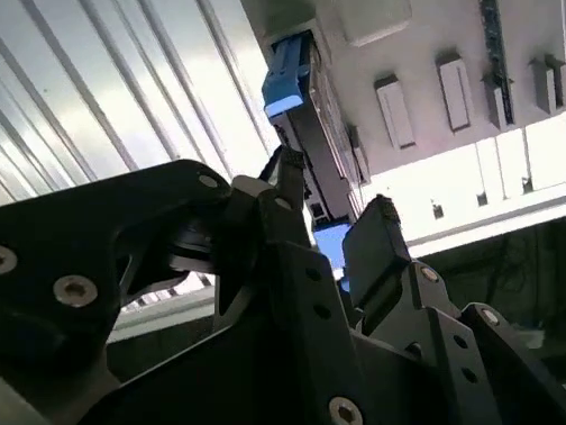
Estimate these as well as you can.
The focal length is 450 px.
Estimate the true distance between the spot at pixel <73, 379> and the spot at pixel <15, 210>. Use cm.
around 3.0 cm
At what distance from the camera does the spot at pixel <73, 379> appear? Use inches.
around 2.6 in
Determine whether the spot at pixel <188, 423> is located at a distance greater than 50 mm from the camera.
yes
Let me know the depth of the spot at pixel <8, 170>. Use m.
around 0.405 m
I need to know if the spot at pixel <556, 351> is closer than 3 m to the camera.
yes
